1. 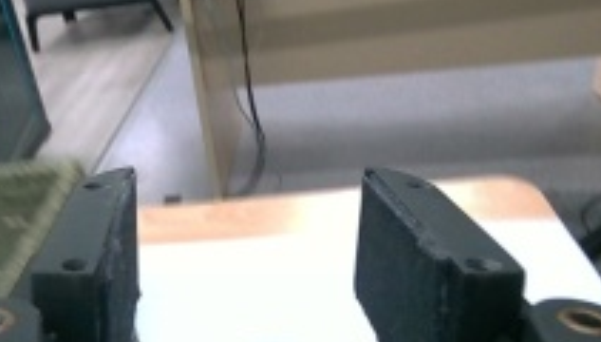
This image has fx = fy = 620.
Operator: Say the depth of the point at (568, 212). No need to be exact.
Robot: Around 1.5 m.
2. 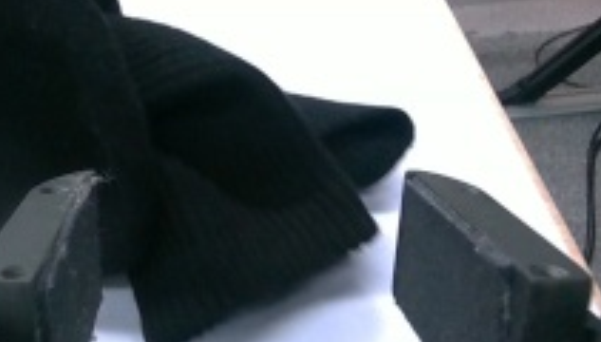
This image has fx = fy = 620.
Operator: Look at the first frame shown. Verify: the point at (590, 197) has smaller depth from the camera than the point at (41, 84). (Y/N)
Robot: Y.
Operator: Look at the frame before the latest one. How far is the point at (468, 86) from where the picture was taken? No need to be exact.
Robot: Estimated at 2.2 m.
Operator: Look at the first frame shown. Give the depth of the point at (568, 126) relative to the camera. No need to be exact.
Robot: 1.9 m, roughly.
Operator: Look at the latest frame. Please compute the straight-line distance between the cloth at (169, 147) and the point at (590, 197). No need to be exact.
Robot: Close to 1.1 m.
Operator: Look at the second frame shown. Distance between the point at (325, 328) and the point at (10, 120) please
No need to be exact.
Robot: Estimated: 0.1 m.
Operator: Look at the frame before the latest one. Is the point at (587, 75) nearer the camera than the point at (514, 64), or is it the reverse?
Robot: The nearer one is the point at (514, 64).
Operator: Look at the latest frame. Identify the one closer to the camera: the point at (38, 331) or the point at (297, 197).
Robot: The point at (38, 331) is nearer.
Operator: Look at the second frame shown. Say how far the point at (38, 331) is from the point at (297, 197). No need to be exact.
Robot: approx 0.1 m
